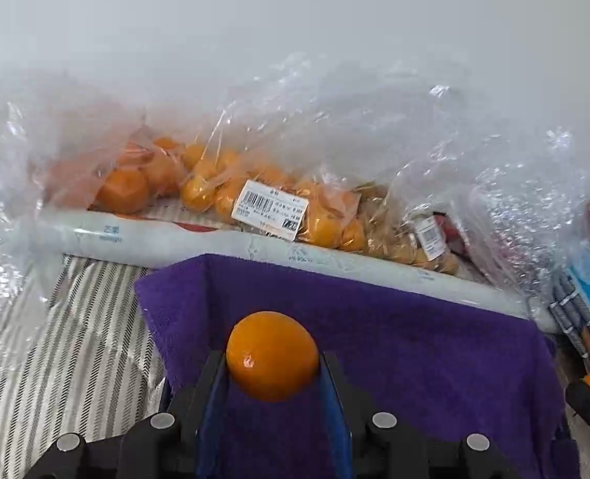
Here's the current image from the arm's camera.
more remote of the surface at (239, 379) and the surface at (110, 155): the surface at (110, 155)
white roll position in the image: (225, 243)
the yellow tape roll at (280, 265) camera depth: not found
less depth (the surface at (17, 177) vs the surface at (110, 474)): the surface at (110, 474)
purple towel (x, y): (433, 365)
